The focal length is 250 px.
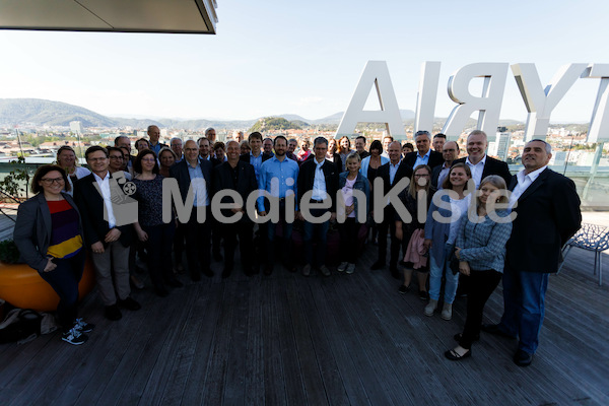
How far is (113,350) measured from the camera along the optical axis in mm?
2178

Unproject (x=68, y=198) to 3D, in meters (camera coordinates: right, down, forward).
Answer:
(-2.06, -0.04, 2.19)

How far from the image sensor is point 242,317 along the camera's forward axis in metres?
2.64

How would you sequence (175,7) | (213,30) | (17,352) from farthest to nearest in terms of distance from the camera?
(213,30) > (175,7) > (17,352)

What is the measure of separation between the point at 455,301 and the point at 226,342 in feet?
8.55

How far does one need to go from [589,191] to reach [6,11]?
41.5 ft

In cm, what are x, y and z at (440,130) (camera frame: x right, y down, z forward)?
(444, -238, 822)

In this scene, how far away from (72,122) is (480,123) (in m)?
9.94

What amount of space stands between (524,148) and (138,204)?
12.0 feet

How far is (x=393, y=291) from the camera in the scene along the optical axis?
313cm

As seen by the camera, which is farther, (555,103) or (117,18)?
(555,103)

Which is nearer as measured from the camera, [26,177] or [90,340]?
[90,340]

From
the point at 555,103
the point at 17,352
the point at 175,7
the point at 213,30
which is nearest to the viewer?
the point at 17,352

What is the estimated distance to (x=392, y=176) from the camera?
344 centimetres

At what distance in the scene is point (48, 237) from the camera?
80.6 inches

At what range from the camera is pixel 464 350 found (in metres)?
2.13

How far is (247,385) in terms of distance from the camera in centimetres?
187

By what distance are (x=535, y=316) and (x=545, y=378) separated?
1.49 feet

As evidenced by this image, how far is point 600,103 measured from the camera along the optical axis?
7.13m

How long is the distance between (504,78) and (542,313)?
766 cm

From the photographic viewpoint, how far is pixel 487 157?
2.83 m

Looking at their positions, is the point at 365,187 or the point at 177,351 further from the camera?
the point at 365,187

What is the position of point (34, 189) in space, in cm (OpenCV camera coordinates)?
(-220, -11, 204)
